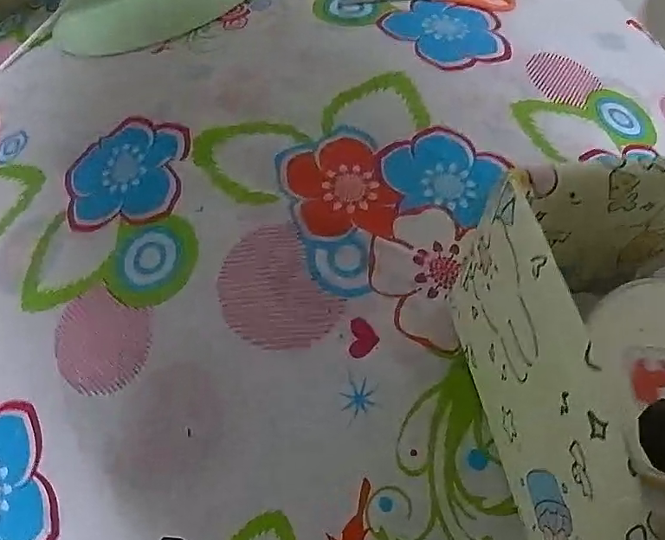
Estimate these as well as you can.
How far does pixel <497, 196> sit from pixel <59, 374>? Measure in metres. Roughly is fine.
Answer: I'd say 0.20 m.
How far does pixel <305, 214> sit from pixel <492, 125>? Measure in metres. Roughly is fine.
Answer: I'd say 0.12 m.
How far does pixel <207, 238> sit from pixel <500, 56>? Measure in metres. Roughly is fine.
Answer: I'd say 0.22 m.
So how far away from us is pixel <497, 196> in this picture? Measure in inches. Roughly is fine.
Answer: Depth: 6 in.
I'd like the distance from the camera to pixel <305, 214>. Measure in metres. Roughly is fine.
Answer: Maybe 0.26 m.
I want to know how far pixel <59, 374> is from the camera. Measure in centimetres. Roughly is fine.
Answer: I'd estimate 23 cm.
